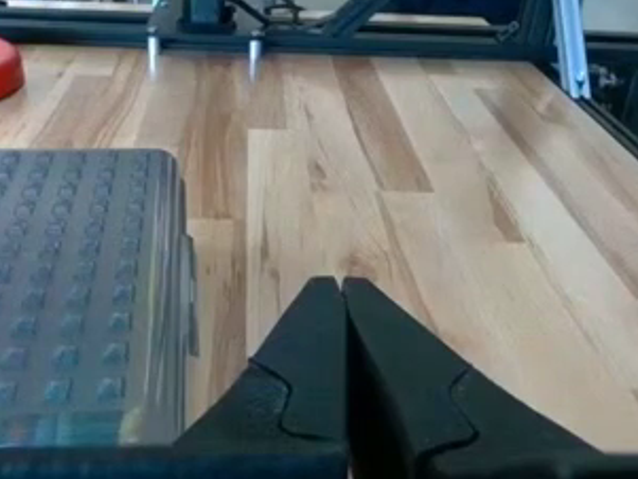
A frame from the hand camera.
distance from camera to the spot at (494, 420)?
7 cm.
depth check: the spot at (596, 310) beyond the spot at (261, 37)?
Nope.
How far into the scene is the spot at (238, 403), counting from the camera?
7 cm.
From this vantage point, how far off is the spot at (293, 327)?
9 cm.
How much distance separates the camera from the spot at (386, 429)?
8 cm.
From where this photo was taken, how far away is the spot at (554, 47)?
73 cm.
